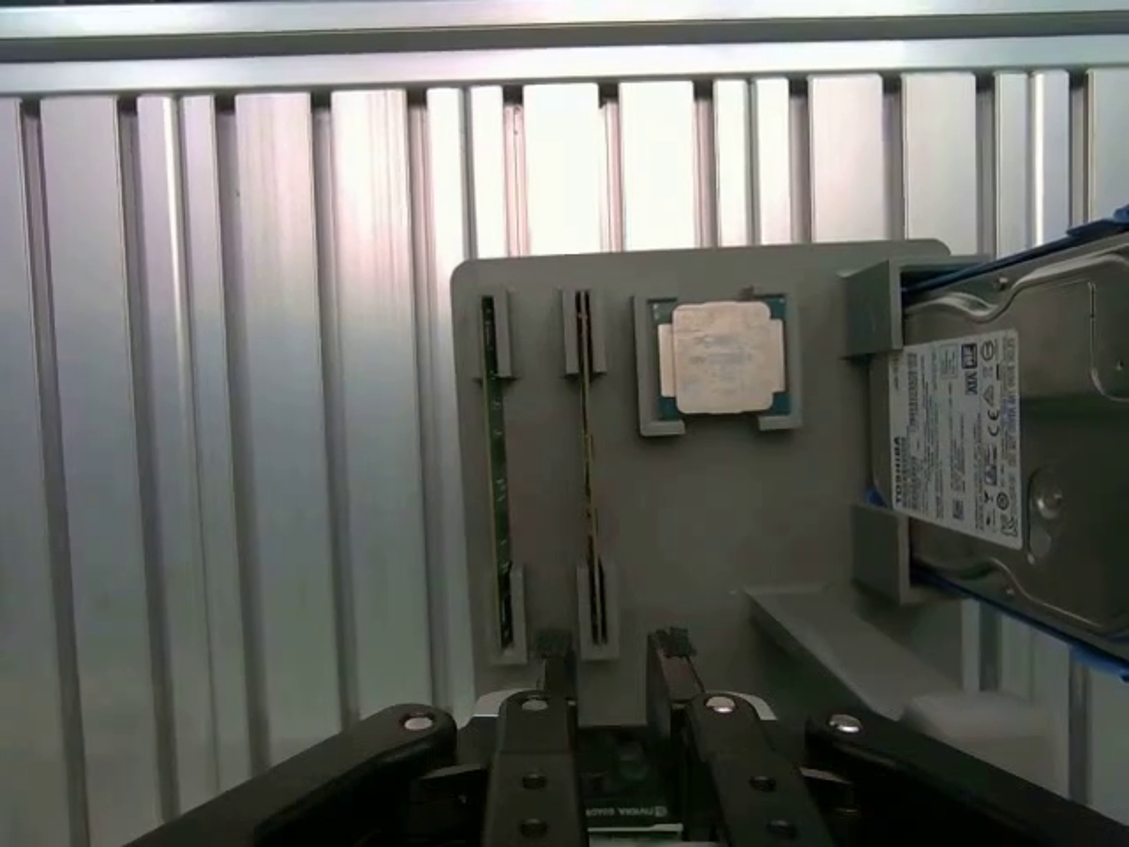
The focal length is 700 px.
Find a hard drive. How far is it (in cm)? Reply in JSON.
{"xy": [1001, 401], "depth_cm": 19.7}
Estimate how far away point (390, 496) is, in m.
0.291
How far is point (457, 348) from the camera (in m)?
0.283
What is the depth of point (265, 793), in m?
0.082
